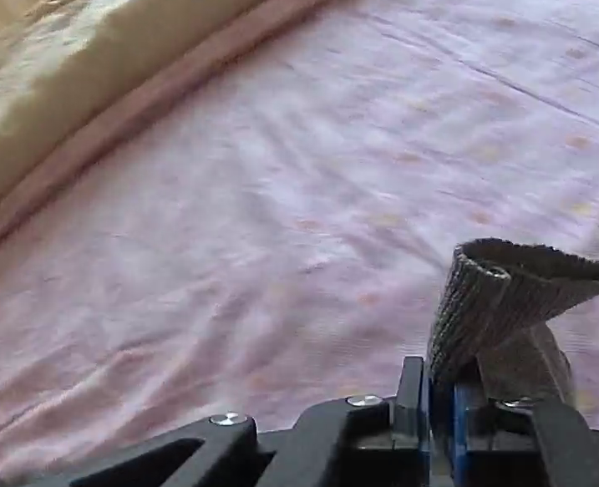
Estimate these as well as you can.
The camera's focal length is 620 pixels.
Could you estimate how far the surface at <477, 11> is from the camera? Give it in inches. Estimated at 20.1 inches.
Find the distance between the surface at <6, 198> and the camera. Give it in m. Looks like 0.669 metres.
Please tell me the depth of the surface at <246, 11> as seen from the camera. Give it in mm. Estimated at 667 millimetres.
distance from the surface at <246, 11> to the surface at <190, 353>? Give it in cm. Roughly 42.6 centimetres in a straight line.
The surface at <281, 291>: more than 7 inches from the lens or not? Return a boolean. true
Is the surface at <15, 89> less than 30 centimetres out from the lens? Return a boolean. false
